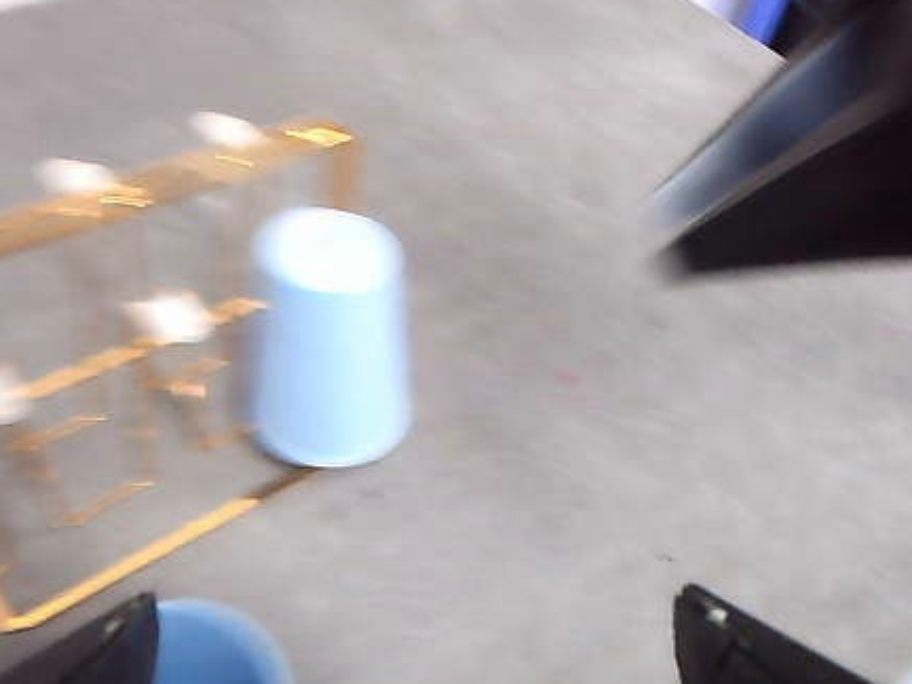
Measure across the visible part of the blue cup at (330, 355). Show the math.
Physical size ≈ 13.0 cm
Opposite edges: (330, 210), (330, 465)
Size in pixels = 465 - 210 = 255 px
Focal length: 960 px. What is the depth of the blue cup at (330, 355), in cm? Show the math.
Distance = focal length · physical size / size in pixels = 960 · 13.0 / 255 = 48.9 cm
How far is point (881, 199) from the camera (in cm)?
20.8
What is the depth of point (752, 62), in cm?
91.2
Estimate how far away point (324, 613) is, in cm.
48.5
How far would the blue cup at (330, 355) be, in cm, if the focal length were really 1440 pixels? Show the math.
Distance = focal length · physical size / size in pixels = 1440 · 13.0 / 255 = 73.4 cm
